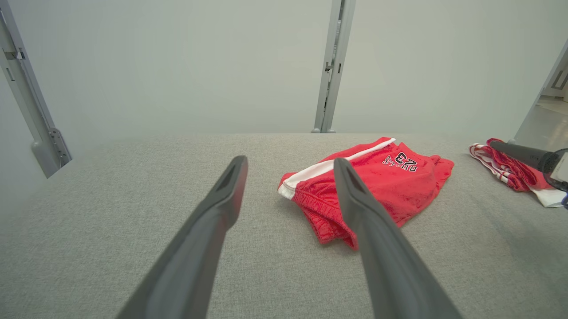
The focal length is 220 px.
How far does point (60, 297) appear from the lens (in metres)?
0.183

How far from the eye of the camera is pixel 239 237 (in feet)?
0.822

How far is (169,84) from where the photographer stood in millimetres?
754

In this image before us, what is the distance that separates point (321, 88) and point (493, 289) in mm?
730

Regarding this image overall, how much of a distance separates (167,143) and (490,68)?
1.209 meters

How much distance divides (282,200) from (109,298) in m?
0.209

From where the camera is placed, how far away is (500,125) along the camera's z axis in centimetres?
98.2

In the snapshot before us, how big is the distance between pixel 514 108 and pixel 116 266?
1473mm

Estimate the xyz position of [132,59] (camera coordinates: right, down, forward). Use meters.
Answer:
(-0.501, -0.307, 0.702)

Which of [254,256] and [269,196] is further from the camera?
[269,196]

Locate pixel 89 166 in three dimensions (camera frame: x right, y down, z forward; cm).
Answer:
(-34.0, 2.7, 36.7)

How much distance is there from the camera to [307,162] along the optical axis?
39.5cm

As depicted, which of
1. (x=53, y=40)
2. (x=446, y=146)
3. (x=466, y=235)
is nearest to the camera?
(x=466, y=235)

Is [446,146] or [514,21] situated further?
[514,21]

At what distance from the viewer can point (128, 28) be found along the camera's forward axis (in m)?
0.657

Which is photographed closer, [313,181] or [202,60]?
[313,181]

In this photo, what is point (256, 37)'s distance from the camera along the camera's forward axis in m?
0.723

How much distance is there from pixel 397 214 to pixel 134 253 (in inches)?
11.99

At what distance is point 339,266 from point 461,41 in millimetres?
1001

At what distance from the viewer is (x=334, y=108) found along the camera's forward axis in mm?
873

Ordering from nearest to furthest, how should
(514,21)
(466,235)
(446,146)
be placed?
(466,235)
(446,146)
(514,21)

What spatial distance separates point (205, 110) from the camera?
814mm

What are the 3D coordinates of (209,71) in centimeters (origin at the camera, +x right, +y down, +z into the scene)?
(-25.9, -28.3, 75.2)
